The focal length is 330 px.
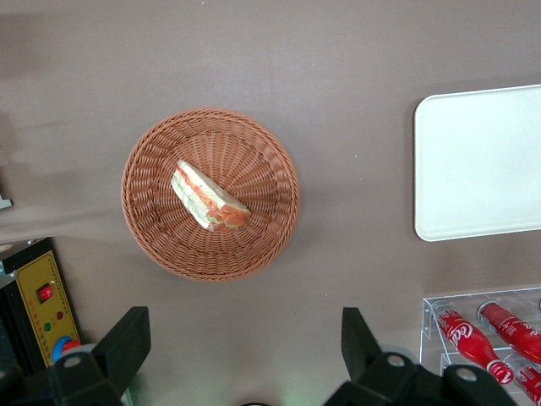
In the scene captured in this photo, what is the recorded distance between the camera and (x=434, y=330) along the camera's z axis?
0.67m

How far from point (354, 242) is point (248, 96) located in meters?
0.33

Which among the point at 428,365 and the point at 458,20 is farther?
the point at 428,365

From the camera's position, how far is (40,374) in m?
0.11

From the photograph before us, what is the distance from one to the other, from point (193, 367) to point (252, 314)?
0.575 ft

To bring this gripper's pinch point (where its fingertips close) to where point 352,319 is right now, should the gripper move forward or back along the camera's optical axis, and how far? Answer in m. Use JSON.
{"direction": "back", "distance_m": 0.031}

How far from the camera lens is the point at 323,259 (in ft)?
2.07

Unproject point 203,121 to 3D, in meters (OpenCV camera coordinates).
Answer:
(-0.111, -0.138, 0.524)

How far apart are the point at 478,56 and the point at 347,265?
1.405ft

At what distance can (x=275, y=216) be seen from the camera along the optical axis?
583 mm

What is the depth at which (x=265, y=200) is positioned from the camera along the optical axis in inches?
23.04

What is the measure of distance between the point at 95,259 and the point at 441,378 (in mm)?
647

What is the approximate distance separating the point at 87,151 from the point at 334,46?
45.9 cm

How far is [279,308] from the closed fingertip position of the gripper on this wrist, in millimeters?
512

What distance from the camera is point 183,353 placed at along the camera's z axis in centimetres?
67.1

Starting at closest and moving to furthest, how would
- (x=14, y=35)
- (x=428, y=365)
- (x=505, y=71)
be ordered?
(x=14, y=35)
(x=505, y=71)
(x=428, y=365)

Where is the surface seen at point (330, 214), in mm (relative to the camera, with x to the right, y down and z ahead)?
(106, 13, 611)

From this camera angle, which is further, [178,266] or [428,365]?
[428,365]

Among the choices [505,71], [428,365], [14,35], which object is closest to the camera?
[14,35]

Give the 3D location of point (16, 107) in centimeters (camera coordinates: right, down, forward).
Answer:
(-43.1, -16.8, 54.9)

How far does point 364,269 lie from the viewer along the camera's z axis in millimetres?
639

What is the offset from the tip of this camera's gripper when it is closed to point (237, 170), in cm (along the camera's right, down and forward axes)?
(-5.0, -11.7, 41.0)

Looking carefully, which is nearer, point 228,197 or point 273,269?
point 228,197

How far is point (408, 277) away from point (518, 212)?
0.24 m

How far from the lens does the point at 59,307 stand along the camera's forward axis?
0.59m

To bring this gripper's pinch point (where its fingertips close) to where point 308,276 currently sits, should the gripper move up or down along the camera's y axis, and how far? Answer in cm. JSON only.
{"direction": "down", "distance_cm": 8.1}

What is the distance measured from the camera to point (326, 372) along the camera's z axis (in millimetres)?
691
